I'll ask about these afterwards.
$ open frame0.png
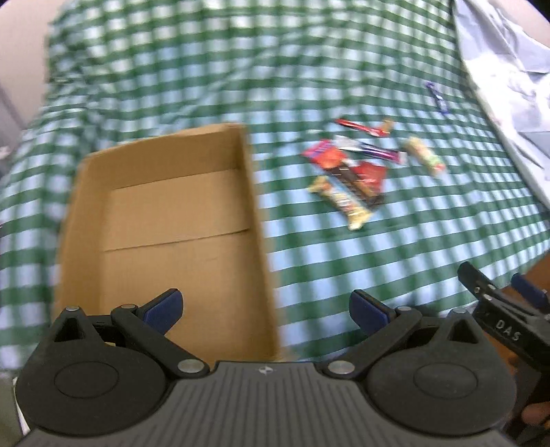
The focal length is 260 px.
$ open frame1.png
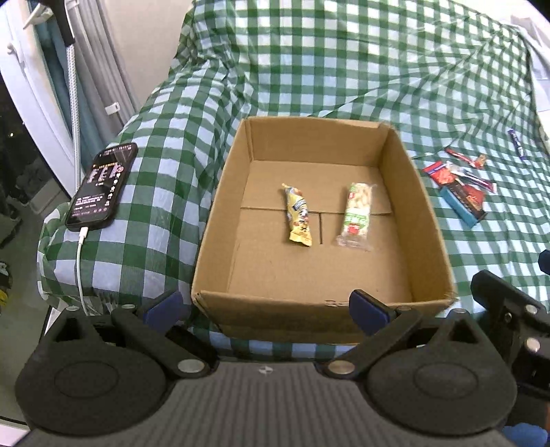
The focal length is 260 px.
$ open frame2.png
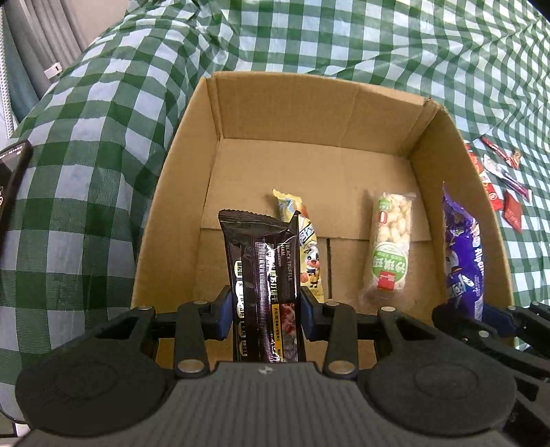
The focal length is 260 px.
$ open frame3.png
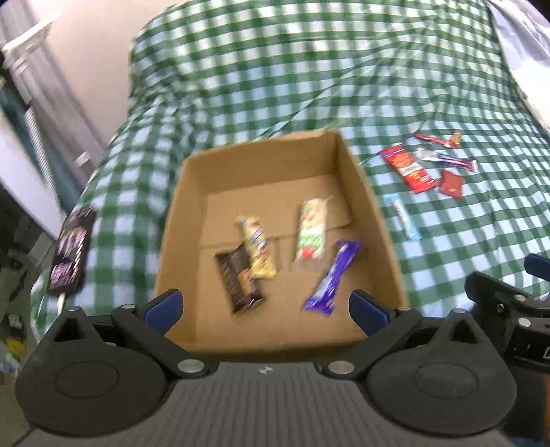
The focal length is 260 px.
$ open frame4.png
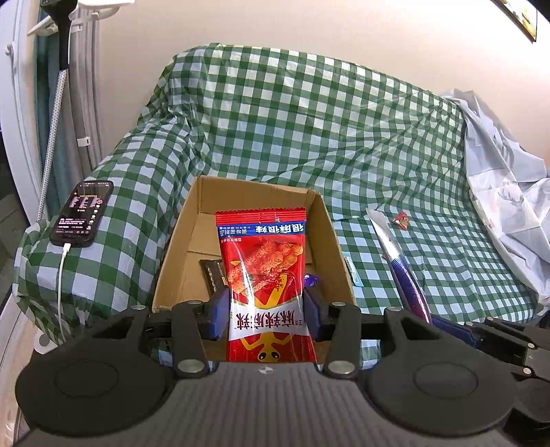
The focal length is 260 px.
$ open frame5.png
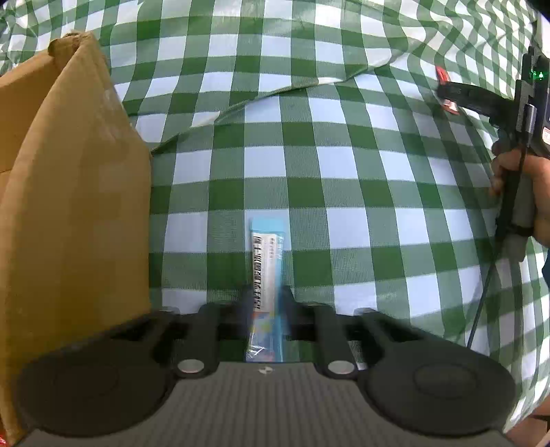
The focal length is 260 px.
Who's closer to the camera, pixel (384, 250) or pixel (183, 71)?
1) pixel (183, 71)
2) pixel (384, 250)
2
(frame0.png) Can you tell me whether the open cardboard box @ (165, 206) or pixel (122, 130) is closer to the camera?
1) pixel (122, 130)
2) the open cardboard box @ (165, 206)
2
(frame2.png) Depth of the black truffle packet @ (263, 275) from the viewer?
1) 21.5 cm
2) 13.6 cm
2
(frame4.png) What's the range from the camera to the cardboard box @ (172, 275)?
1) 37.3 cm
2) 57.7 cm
1
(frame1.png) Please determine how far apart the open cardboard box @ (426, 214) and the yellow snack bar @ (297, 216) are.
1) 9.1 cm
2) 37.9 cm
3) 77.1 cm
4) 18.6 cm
4
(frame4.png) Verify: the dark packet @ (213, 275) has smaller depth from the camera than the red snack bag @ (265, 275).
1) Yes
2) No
2
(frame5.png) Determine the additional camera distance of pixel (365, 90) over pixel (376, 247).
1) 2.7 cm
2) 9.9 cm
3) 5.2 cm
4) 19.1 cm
3
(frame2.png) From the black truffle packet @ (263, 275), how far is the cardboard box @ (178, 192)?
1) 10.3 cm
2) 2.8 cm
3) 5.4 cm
1
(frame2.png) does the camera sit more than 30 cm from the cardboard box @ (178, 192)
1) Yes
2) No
2
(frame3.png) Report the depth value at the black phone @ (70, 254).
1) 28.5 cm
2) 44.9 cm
1
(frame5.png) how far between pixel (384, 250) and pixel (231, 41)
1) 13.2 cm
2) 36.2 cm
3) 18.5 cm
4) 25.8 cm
4
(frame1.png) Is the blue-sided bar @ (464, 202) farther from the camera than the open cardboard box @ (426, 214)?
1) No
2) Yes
2
